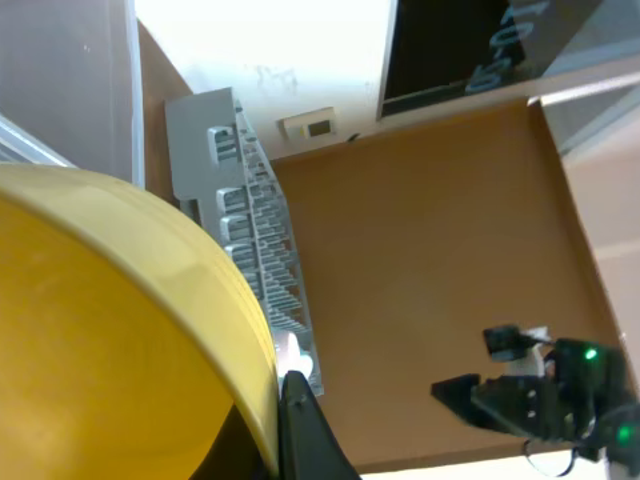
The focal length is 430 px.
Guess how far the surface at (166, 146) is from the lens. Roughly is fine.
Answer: 585 mm
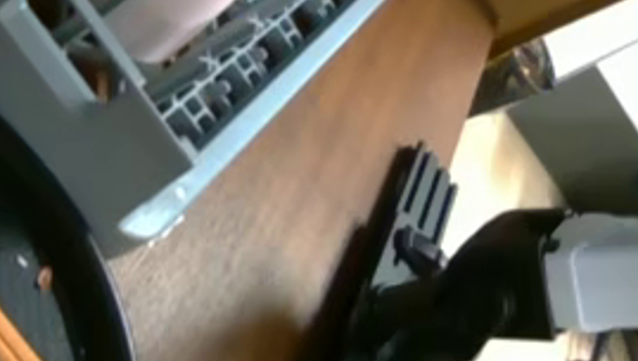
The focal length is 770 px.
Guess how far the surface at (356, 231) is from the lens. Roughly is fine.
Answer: 610 mm
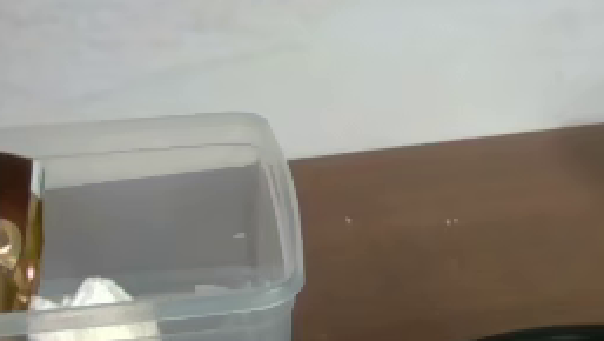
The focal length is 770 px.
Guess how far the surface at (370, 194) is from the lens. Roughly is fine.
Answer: 579 mm
